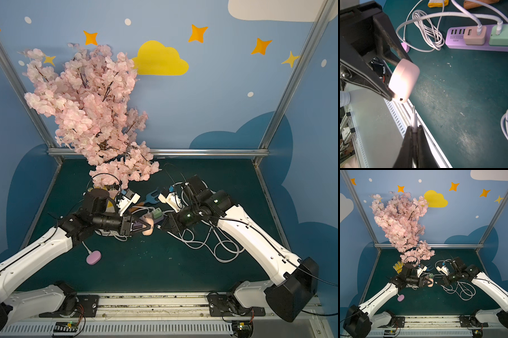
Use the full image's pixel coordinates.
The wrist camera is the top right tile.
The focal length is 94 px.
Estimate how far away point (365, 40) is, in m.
0.131
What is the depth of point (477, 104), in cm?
25.6
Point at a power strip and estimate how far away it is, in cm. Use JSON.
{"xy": [455, 40], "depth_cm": 27.0}
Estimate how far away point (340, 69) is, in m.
0.113
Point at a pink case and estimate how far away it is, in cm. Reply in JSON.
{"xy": [404, 81], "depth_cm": 9.7}
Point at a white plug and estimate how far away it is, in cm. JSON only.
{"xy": [413, 115], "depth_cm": 9.3}
